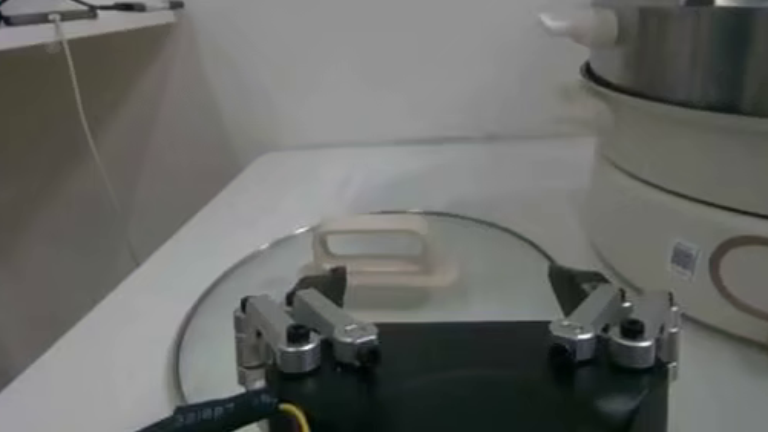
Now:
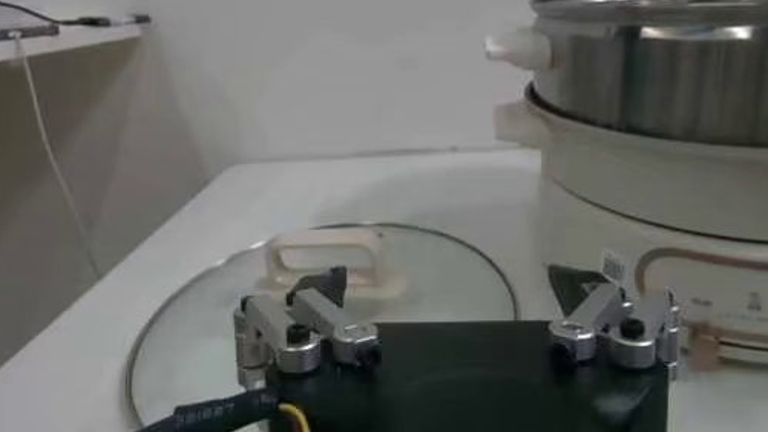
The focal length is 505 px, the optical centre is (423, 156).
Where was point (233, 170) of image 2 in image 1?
[268, 156]
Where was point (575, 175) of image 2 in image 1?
[640, 158]
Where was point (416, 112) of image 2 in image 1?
[453, 97]
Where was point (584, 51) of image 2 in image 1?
[653, 24]
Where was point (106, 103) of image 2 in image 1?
[141, 89]
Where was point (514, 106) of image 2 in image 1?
[570, 85]
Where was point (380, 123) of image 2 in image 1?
[416, 108]
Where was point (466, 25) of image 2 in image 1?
[506, 6]
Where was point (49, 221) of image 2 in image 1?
[87, 207]
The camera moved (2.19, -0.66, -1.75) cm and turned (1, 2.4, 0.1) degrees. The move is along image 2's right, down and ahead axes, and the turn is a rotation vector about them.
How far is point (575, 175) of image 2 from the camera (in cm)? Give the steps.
Same point in image 1: (640, 158)
Lens distortion: small
Without the rotation = (640, 158) rotated by (-1, -2.4, -0.1) degrees = (615, 166)
Parallax in x = 615 - 575 = 40 px
Pixels from centre = 615 - 423 = 192 px
Depth = (focal length * move right - pixels from centre * move ahead) / parallax = (505 * 2.19 - 192 * (-1.75)) / 40 = (1105.95 - (-336)) / 40 = 1441.95 / 40 = 36.0 cm
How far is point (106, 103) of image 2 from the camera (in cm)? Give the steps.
Same point in image 1: (141, 89)
Lens distortion: small
Without the rotation = (141, 89) rotated by (-1, -2.4, -0.1) degrees = (113, 97)
Parallax in x = 113 - 106 = 7 px, too small to triangulate
Depth by eye ≈ 75.5 cm
